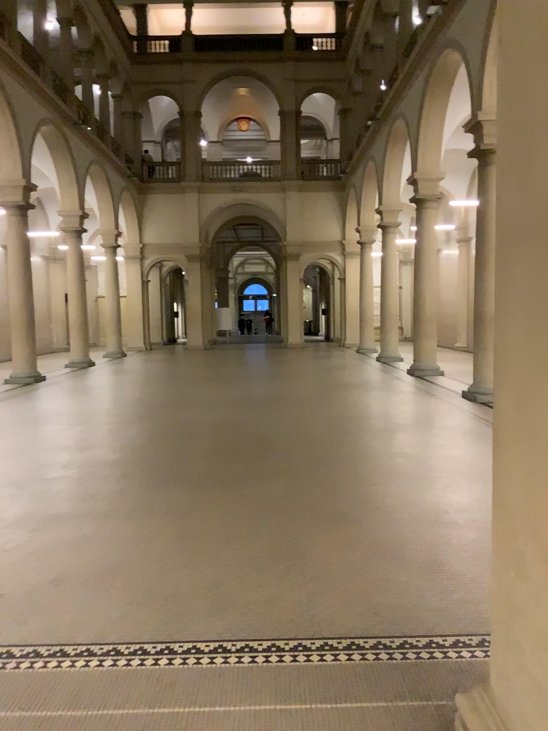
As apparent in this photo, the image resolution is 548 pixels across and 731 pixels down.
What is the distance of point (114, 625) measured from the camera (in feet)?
9.86

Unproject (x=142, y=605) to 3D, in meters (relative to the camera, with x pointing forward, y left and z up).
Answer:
(3.20, 0.69, -1.31)

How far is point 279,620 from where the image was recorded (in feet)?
9.93

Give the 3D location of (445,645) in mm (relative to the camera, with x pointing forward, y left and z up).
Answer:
(2766, -786, -1312)

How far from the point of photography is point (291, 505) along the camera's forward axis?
4707mm

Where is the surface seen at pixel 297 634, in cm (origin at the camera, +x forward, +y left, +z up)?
(289, -11, -132)

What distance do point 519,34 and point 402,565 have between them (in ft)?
9.47

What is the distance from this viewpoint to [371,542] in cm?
397

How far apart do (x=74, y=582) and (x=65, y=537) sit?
0.74 metres

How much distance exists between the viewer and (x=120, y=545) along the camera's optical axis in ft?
13.2

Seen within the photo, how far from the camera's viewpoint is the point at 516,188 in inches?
70.4

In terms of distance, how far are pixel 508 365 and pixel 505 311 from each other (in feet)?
0.55

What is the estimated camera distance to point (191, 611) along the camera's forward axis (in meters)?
3.13

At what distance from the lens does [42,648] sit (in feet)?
9.24

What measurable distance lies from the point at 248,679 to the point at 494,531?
1294 mm

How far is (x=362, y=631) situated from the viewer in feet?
9.55

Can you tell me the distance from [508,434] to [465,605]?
1.66 meters
